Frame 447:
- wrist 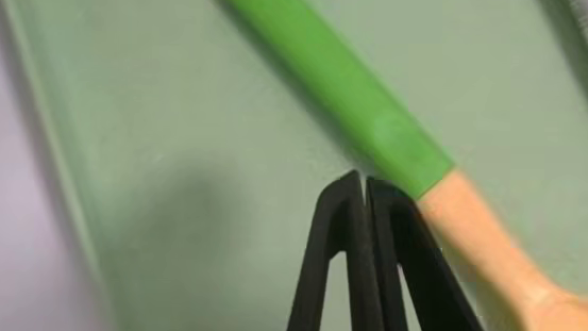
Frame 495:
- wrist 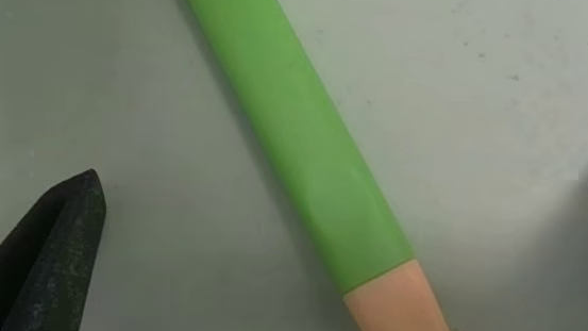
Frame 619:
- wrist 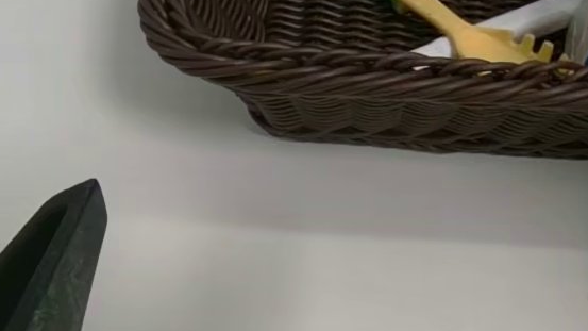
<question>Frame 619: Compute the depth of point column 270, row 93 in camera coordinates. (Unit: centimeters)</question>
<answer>24.7</answer>
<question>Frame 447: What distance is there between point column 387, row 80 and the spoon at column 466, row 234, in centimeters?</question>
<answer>4.7</answer>
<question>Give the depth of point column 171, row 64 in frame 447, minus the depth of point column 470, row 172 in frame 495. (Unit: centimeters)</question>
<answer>6.8</answer>
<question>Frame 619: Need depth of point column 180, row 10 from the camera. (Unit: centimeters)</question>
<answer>25.8</answer>
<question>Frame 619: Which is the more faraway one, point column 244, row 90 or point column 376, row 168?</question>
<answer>point column 376, row 168</answer>
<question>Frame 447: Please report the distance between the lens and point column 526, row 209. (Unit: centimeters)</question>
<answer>18.5</answer>
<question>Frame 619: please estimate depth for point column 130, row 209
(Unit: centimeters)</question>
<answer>33.4</answer>
